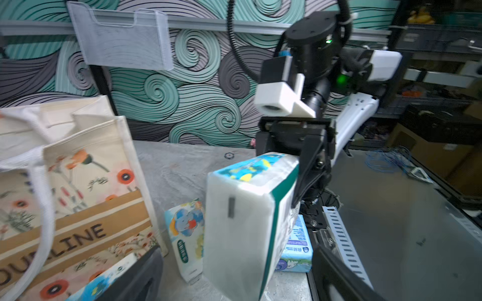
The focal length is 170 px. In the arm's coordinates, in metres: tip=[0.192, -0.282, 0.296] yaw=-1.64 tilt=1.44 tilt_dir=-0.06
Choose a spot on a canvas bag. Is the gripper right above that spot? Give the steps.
Canvas bag: at (74, 187)
Spot straight below the gripper: (238, 280)
Gap right in the picture ~ -0.232 m
Gap up in the picture ~ 0.119 m
Picture right, in the arm's axes = (cos(yaw), sin(yaw)) = (cos(-1.64), sin(-1.64)) = (-0.069, -0.998)
Picture up, in the arm's axes = (-sin(yaw), cos(yaw)) = (0.998, -0.069)
Move = gap right * picture right + gap up * picture up = -0.232 * (-0.069, -0.998) + 0.119 * (0.998, -0.069) = (0.135, 0.223) m
Target = tip + move = (0.192, -0.282) + (0.135, 0.223) = (0.327, -0.059) m
Length of the move = sqrt(0.135**2 + 0.223**2) = 0.261 m
Lined up (within 0.02 m)? 0.261 >= 0.02, so no
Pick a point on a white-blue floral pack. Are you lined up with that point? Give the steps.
White-blue floral pack: at (184, 216)
Spot straight below the gripper: (238, 280)
Gap right in the picture ~ -0.123 m
Gap up in the picture ~ 0.190 m
Picture right, in the arm's axes = (cos(yaw), sin(yaw)) = (cos(-1.64), sin(-1.64)) = (-0.069, -0.998)
Picture up, in the arm's axes = (-sin(yaw), cos(yaw)) = (0.998, -0.069)
Move = gap right * picture right + gap up * picture up = -0.123 * (-0.069, -0.998) + 0.190 * (0.998, -0.069) = (0.198, 0.110) m
Target = tip + move = (0.192, -0.282) + (0.198, 0.110) = (0.390, -0.172) m
Length of the move = sqrt(0.198**2 + 0.110**2) = 0.227 m
Lined up (within 0.02 m)? 0.227 >= 0.02, so no
